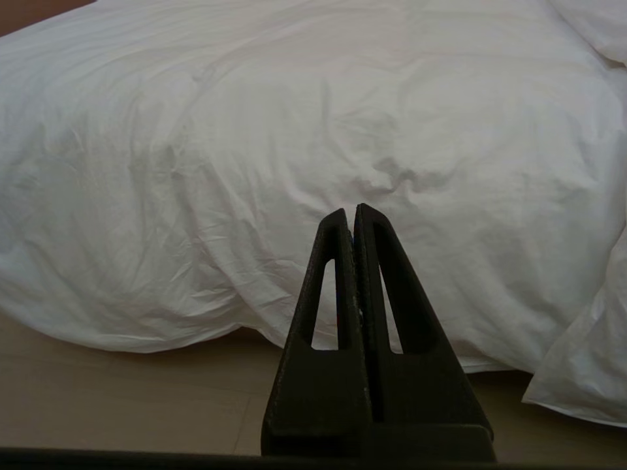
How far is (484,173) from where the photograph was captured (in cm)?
53.5

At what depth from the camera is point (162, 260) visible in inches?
25.12

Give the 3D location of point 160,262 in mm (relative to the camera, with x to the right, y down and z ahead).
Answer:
(-229, 42, 640)

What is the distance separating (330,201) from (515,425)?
593 millimetres

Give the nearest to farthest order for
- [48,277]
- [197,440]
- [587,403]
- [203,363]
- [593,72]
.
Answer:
1. [587,403]
2. [593,72]
3. [48,277]
4. [197,440]
5. [203,363]

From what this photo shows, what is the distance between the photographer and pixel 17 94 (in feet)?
2.162

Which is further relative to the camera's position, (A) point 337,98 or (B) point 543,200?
(A) point 337,98

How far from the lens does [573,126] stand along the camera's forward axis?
537mm

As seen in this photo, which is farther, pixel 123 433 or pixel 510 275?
pixel 123 433

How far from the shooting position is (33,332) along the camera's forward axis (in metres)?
1.006

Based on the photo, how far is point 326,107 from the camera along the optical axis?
58.9 centimetres

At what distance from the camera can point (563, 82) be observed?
23.20 inches

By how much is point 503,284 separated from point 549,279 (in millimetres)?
56

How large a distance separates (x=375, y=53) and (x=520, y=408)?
0.712 meters

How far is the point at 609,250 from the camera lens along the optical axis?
518mm

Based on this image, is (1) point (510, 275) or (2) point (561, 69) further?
(2) point (561, 69)

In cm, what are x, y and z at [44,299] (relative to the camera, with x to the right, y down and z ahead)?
(-46.6, 11.2, 73.8)

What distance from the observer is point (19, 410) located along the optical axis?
0.859 metres

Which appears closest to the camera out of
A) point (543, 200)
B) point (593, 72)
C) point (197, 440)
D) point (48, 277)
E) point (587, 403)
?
point (543, 200)

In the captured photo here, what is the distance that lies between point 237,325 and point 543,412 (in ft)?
2.005

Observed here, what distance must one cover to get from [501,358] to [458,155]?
0.297 m

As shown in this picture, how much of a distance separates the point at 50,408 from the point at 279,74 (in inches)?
31.40

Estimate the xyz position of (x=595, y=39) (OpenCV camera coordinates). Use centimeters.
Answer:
(47.6, -33.0, 71.8)
